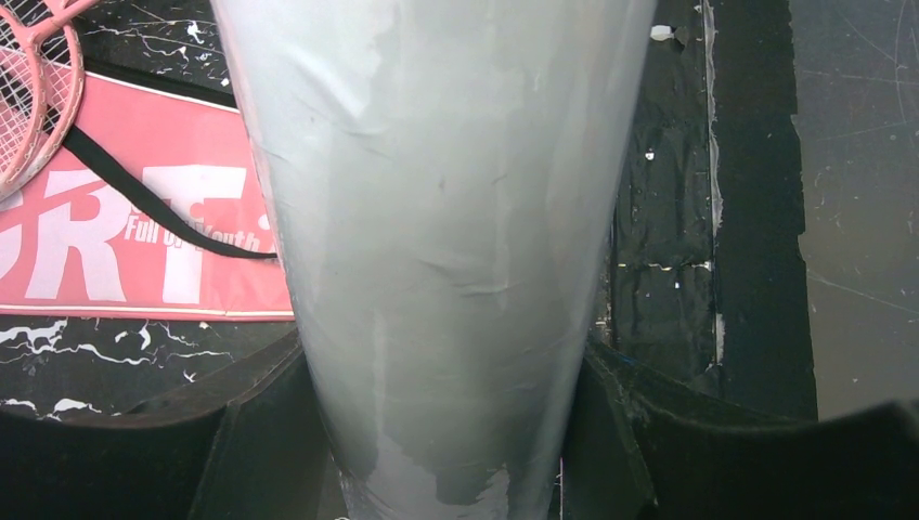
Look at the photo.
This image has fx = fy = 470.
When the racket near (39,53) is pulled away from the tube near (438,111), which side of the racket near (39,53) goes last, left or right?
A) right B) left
A)
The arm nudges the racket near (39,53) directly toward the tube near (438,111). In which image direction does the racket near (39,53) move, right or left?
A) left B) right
B)
